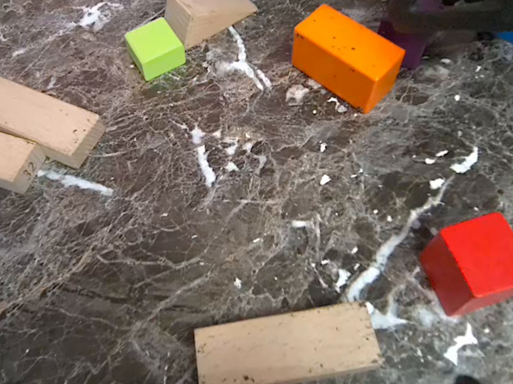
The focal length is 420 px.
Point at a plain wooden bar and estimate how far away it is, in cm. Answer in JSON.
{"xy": [287, 349], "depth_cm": 17.5}
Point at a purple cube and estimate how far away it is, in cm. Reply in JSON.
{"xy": [406, 46], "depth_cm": 26.2}
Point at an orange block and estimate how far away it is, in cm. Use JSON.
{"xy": [346, 54], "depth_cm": 24.0}
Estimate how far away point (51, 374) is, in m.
0.187
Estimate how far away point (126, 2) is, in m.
0.317
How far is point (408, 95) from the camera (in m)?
0.261
